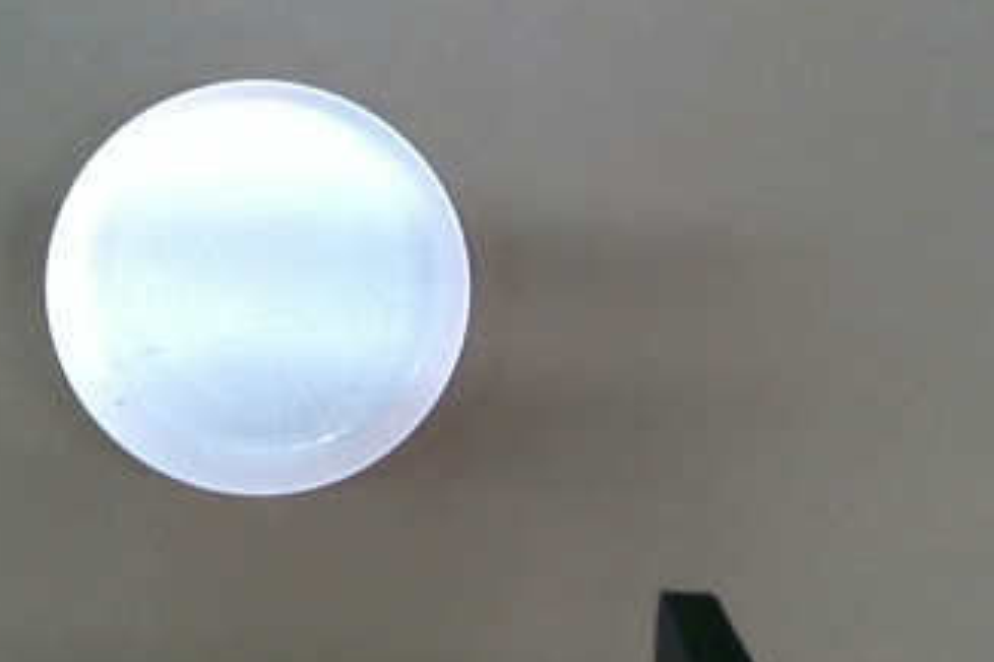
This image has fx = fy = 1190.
Q1. Along the approach vector, what's the offset from the TCP to the pink plate at 260,285?
A1. The fingertips would come level with the pink plate at 260,285 after a forward move of 14.5 in.

Q2. am i left of the pink plate at 260,285
A2. no

